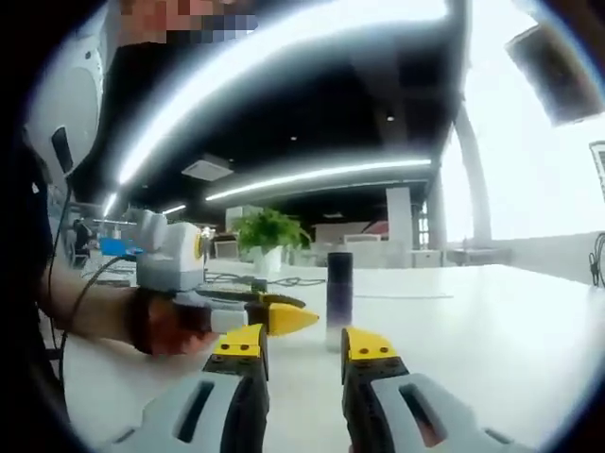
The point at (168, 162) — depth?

318.4 cm

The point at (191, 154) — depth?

309.8 cm

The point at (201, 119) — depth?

227.9 cm

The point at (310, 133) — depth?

291.2 cm

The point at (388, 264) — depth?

131.5 cm

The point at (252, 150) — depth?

329.3 cm

